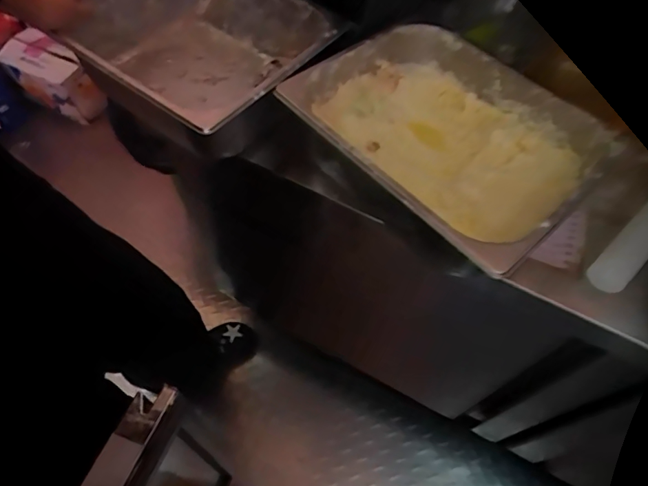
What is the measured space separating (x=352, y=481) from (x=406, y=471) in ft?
0.436

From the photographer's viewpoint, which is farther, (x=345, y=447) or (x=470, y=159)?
(x=345, y=447)

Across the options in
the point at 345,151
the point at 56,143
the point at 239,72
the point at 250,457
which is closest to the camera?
the point at 345,151

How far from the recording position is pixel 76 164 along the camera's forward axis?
1643mm

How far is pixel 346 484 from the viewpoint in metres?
1.064

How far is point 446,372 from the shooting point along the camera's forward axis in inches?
33.71

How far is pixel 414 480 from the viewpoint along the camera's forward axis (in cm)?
106.9

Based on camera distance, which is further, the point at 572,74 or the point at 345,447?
the point at 345,447

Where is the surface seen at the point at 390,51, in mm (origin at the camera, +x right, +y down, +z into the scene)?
(85, -246, 577)

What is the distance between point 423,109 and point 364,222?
167 mm

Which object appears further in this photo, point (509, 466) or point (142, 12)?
point (509, 466)

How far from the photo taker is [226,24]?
690mm

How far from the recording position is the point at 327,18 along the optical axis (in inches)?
22.13

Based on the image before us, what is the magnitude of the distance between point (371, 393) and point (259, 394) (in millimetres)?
291

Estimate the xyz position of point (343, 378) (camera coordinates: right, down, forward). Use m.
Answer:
(0.053, 0.362, 1.200)

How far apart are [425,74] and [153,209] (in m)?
1.298

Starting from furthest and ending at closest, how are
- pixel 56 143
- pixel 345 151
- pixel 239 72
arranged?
pixel 56 143, pixel 239 72, pixel 345 151

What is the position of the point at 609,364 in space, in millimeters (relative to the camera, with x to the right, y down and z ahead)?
(356, 152, 561)

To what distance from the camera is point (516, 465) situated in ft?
3.635

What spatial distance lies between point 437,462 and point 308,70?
978mm

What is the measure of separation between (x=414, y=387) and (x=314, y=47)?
728mm

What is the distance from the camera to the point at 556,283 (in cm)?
49.1

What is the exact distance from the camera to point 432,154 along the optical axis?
557 millimetres
